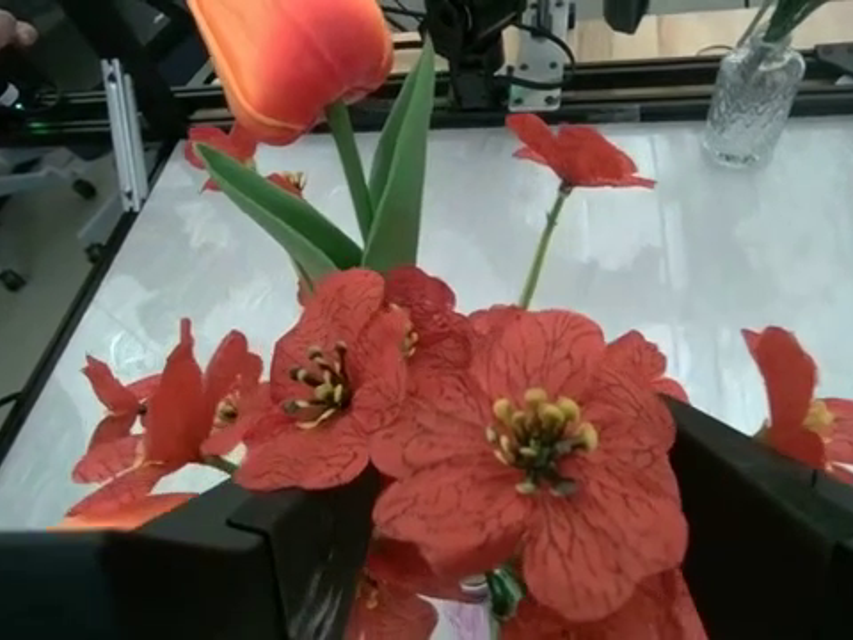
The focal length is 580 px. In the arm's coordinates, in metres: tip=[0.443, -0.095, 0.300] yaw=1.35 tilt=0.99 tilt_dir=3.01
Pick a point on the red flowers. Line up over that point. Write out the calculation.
Red flowers: at (491, 418)
Going straight down, the gripper lands at: (519, 420)
Gap right in the picture ≈ -0.003 m
Gap up in the picture ≈ -0.016 m
Picture right, in the arm's axes = (cos(yaw), sin(yaw)) = (cos(1.35), sin(1.35)) = (0.219, 0.976)
Picture up, in the arm's axes = (-sin(yaw), cos(yaw)) = (-0.976, 0.219)
Move = gap right × picture right + gap up × picture up = -0.003 × (0.219, 0.976) + (-0.016) × (-0.976, 0.219) = (0.015, -0.006) m
Target = tip + move = (0.443, -0.095) + (0.015, -0.006) = (0.458, -0.101) m
Length of the move = √(0.015² + (-0.006)²) = 0.016 m
Lined up before the move (within 0.02 m)? 0.016 < 0.02, so yes
